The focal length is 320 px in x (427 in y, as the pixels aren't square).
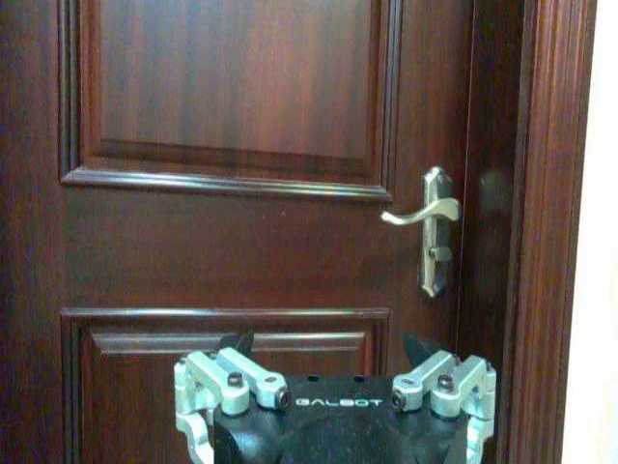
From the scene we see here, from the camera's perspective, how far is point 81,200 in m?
0.416

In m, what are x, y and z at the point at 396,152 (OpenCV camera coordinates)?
(0.125, -0.095, 0.477)

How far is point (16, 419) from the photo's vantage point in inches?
16.52

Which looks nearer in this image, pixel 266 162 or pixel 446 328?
pixel 266 162

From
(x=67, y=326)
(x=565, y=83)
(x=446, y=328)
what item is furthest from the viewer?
(x=446, y=328)

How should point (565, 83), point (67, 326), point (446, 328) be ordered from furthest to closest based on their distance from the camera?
1. point (446, 328)
2. point (67, 326)
3. point (565, 83)

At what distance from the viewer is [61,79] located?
1.327ft

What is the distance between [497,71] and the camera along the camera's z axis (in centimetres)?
43.7

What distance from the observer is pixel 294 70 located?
1.472 feet

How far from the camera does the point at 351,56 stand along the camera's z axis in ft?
1.507

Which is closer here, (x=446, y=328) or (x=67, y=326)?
(x=67, y=326)

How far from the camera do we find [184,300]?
442mm

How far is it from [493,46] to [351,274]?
31.4 centimetres

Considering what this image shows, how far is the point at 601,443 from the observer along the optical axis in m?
0.447

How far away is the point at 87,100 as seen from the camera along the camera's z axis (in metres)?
0.411

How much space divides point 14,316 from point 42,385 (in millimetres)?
77

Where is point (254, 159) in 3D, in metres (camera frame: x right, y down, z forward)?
(-0.084, -0.081, 0.447)

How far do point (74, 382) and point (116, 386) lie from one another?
0.053 m

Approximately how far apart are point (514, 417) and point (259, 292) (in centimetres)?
36.0

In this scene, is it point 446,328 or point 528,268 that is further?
point 446,328

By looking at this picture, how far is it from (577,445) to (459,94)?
1.354ft

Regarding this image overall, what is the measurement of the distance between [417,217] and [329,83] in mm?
190

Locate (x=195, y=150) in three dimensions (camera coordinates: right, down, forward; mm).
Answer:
(-163, -88, 434)
